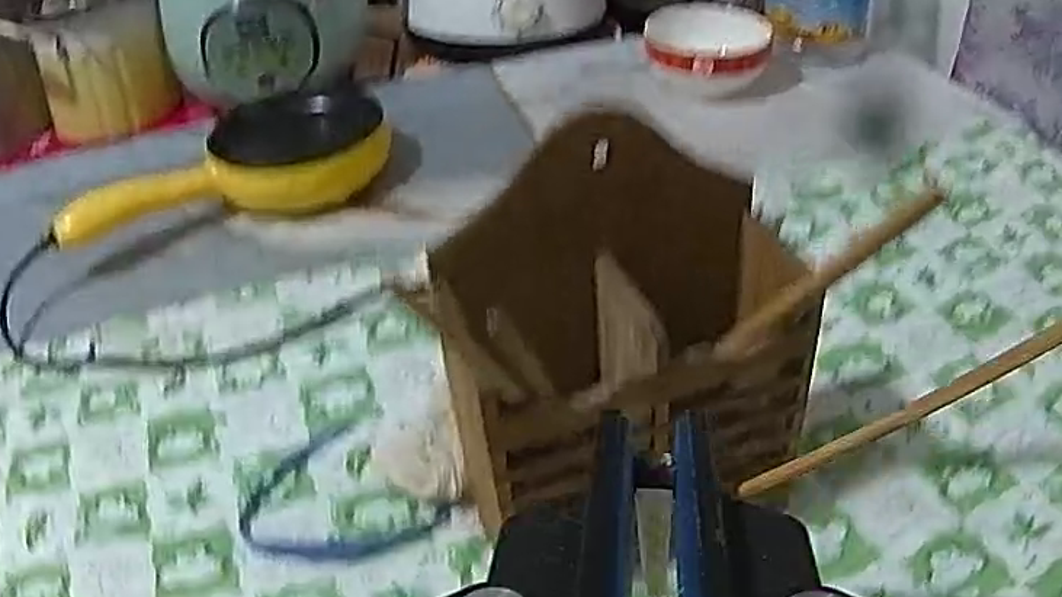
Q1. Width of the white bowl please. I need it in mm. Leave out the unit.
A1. 115

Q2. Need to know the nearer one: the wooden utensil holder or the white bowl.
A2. wooden utensil holder

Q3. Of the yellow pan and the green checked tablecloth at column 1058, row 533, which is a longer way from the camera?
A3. yellow pan

